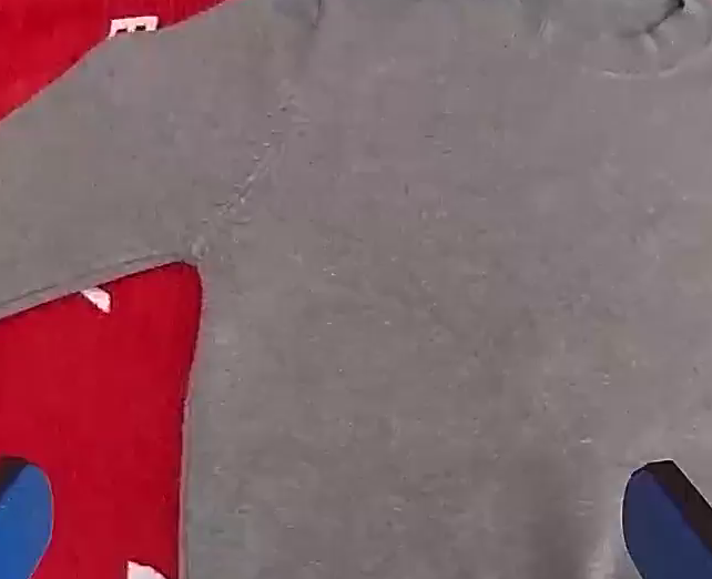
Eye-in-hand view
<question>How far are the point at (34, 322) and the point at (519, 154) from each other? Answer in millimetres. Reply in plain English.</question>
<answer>Just about 280 millimeters.</answer>
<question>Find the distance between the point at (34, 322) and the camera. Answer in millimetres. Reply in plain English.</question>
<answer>The depth is 351 millimeters.</answer>
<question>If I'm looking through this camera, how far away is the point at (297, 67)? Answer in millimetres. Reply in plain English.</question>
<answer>It's roughly 354 millimeters from the lens.</answer>
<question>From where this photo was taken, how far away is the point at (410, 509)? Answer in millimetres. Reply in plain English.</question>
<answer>That's 316 millimeters.</answer>
